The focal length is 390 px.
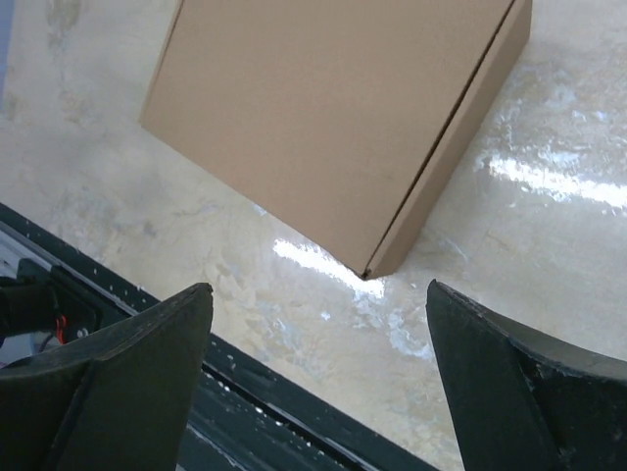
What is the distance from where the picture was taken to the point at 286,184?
271mm

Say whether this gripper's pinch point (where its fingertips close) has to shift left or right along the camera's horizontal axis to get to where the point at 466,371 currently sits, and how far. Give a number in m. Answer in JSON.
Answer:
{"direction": "right", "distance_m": 0.042}

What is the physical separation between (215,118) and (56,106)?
0.375 m

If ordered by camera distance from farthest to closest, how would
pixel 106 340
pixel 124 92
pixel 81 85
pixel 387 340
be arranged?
pixel 81 85
pixel 124 92
pixel 387 340
pixel 106 340

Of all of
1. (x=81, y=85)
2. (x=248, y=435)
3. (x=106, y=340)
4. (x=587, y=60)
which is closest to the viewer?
(x=106, y=340)

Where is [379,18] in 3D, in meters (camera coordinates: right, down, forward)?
(0.036, -0.138, 0.236)

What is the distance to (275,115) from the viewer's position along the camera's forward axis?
0.900ft

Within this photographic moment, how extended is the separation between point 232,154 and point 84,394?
0.805 ft

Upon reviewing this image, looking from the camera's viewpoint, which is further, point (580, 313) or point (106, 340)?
point (580, 313)

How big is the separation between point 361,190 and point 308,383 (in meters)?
0.187

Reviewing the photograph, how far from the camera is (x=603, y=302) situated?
0.771 ft

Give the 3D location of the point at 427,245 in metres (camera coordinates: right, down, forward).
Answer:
(0.079, 0.003, 0.287)

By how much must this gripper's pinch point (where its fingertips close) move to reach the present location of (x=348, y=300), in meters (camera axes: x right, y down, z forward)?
(0.024, 0.031, 0.170)

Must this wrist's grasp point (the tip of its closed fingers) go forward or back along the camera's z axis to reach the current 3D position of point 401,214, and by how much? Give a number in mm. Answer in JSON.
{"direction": "forward", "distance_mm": 84}

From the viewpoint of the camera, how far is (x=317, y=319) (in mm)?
333

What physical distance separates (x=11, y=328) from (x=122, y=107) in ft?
0.962

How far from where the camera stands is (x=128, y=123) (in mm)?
453

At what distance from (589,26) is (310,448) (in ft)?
1.229

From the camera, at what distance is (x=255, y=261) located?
36.5 centimetres

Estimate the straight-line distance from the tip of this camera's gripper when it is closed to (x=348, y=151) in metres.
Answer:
0.125

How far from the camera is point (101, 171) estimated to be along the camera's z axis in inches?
18.93

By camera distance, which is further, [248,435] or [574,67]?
[248,435]

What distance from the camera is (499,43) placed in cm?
20.6

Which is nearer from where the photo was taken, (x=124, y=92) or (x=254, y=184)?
(x=254, y=184)

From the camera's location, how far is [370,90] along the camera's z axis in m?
0.240

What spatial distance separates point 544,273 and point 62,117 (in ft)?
1.968

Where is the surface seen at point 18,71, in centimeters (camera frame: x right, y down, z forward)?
(-45.9, -25.8, 57.7)
